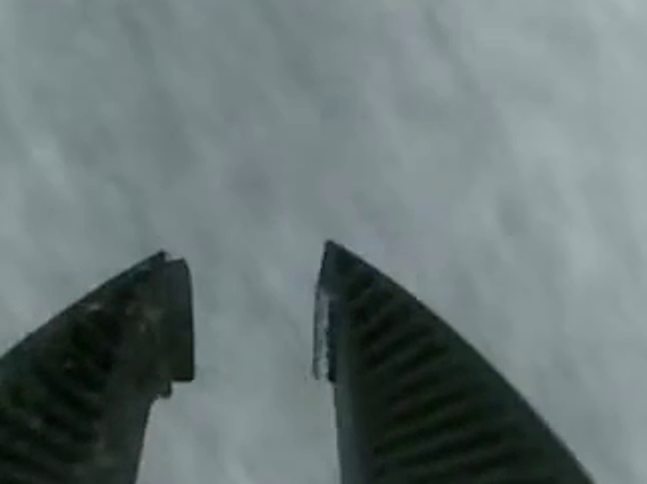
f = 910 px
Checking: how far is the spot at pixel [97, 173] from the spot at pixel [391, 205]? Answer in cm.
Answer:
7.5
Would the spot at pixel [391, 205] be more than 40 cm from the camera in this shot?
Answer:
no
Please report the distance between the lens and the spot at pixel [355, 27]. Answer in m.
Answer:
0.223
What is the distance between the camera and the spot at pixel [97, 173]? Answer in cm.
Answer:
21.5
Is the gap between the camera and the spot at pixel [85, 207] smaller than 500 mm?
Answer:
yes
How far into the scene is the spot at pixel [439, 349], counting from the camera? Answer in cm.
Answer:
11.3
